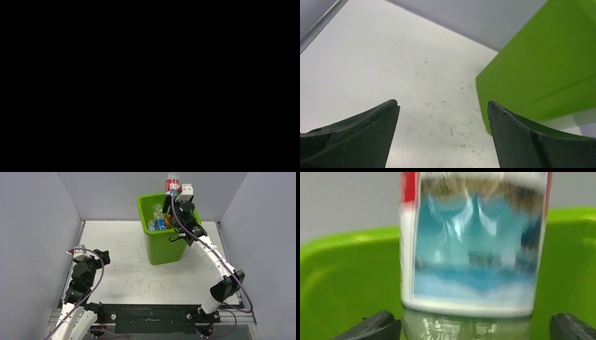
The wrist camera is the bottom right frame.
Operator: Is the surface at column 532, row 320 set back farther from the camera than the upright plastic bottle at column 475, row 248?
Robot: yes
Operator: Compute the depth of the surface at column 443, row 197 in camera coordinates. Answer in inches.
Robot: Estimated at 4.9 inches.
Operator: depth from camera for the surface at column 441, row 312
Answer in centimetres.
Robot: The depth is 12.9 centimetres.
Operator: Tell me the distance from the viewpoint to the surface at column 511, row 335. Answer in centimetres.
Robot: That's 13.1 centimetres.
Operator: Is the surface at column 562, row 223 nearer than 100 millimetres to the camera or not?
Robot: no
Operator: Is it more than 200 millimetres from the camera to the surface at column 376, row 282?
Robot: yes
